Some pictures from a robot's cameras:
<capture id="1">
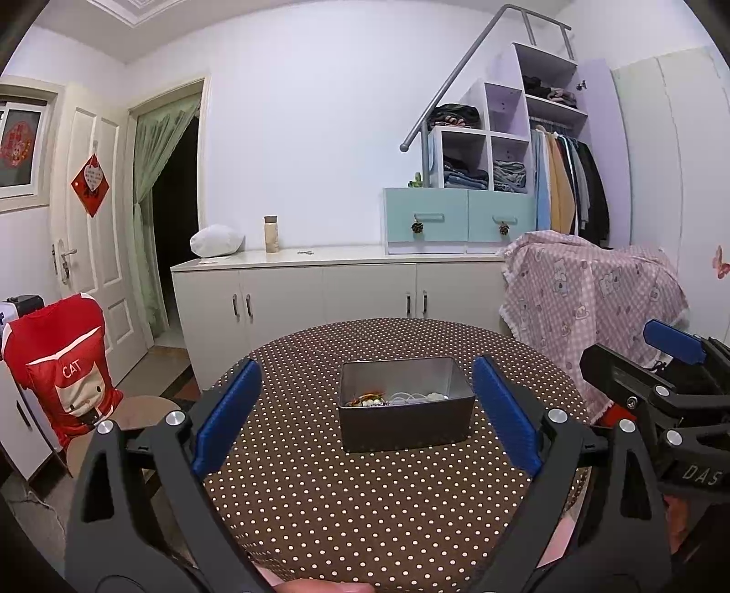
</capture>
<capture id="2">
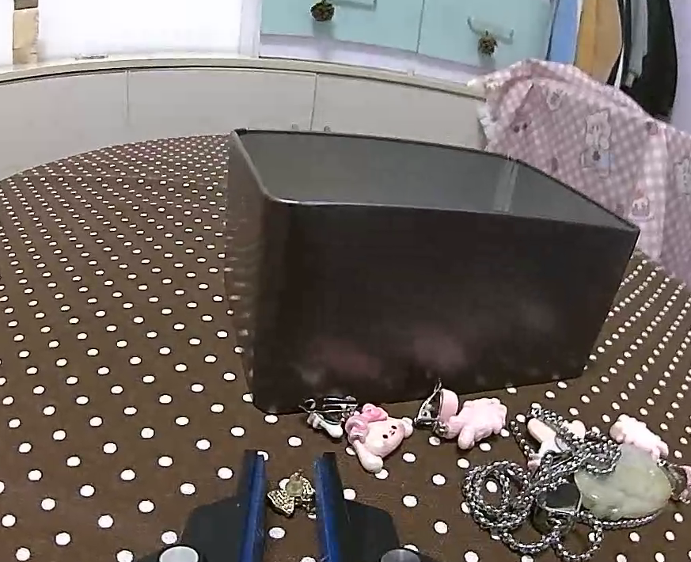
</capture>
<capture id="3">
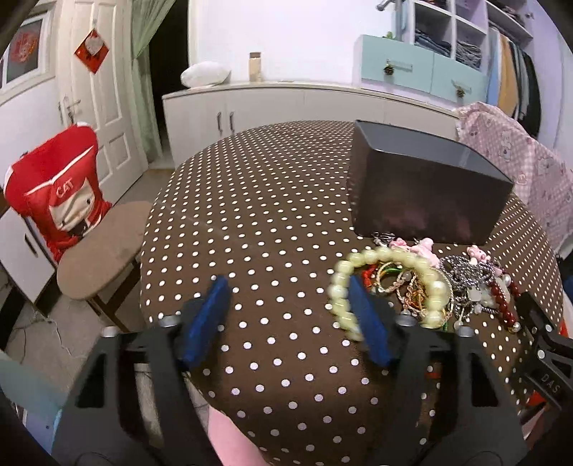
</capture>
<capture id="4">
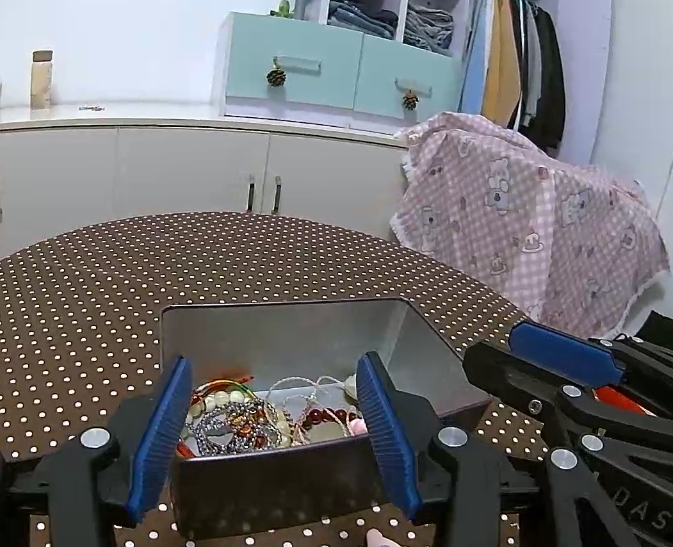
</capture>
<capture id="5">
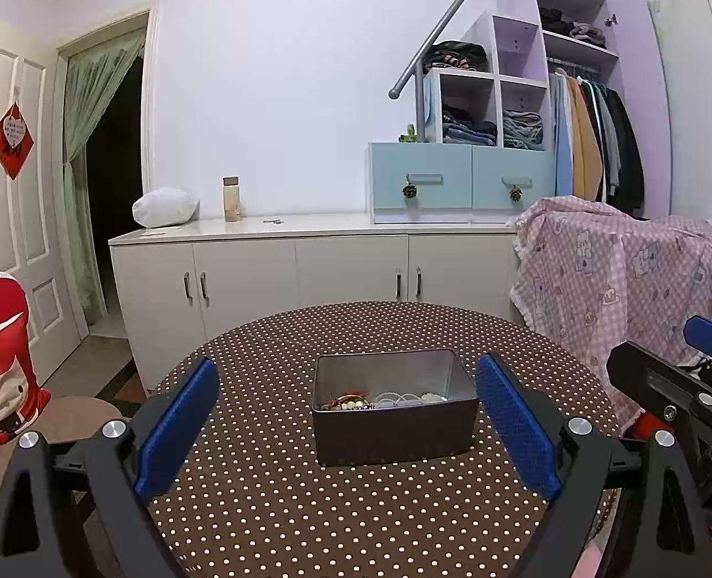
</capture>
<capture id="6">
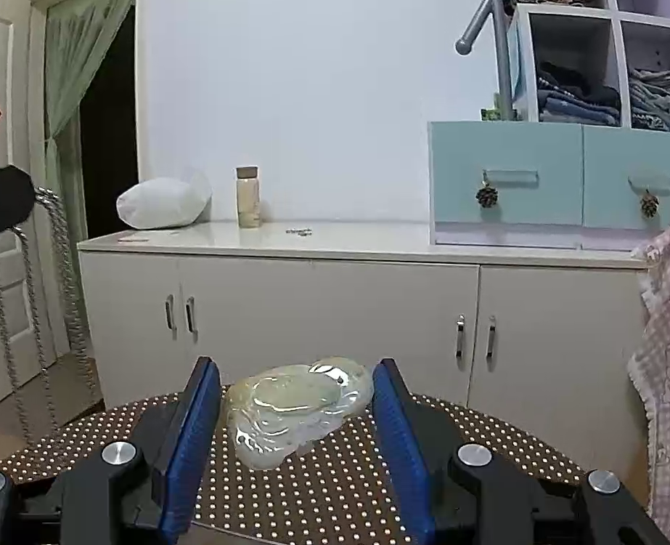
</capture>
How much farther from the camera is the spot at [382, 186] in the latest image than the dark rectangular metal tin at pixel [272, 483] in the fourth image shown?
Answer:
49.8 in.
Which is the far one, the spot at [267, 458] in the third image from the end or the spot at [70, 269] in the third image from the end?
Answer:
The spot at [70, 269] in the third image from the end.
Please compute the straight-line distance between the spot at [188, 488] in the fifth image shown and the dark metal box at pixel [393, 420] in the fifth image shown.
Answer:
7.3 in.
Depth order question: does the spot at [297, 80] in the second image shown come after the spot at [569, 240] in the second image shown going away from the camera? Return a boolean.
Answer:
True
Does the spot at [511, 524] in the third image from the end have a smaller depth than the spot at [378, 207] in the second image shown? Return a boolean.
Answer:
False
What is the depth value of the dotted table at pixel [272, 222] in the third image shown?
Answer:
6.7 in.
